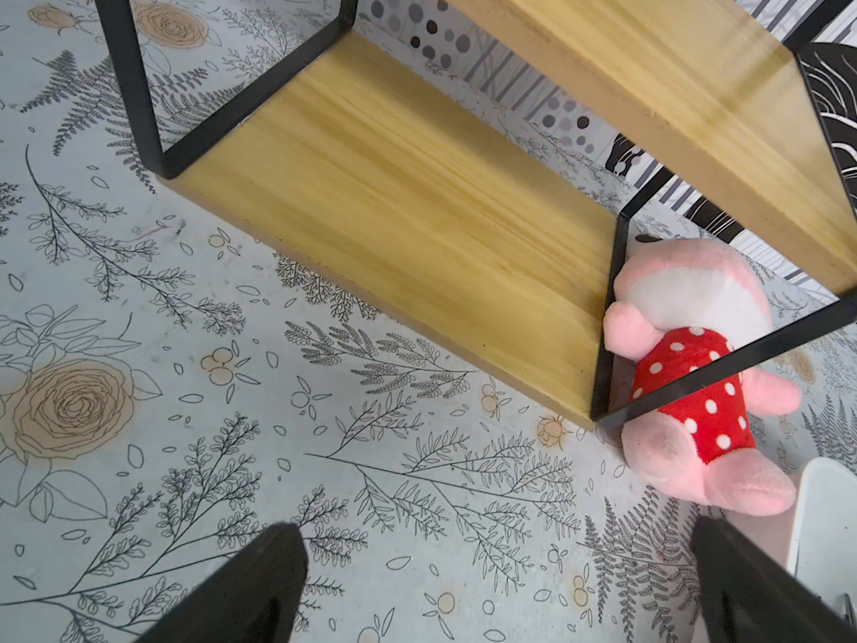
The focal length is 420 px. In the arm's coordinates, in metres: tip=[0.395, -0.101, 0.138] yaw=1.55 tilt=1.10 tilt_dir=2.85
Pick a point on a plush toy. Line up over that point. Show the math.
Plush toy: at (688, 309)
Spot straight below the gripper: (358, 561)
Offset right in the picture ≈ 0.180 m
Offset up in the picture ≈ 0.137 m
Picture right, in the arm's axes = (cos(yaw), sin(yaw)) = (cos(1.55), sin(1.55)) = (0.021, 1.000)
Picture up, in the arm's axes = (-sin(yaw), cos(yaw)) = (-1.000, 0.021)
Move = offset right × picture right + offset up × picture up = 0.180 × (0.021, 1.000) + 0.137 × (-1.000, 0.021) = (-0.133, 0.183) m
Target = tip + move = (0.395, -0.101) + (-0.133, 0.183) = (0.262, 0.082) m
Distance to move = √((-0.133)² + 0.183²) = 0.226 m
Already lined up (within 0.02 m)? 0.226 ≥ 0.02, so no
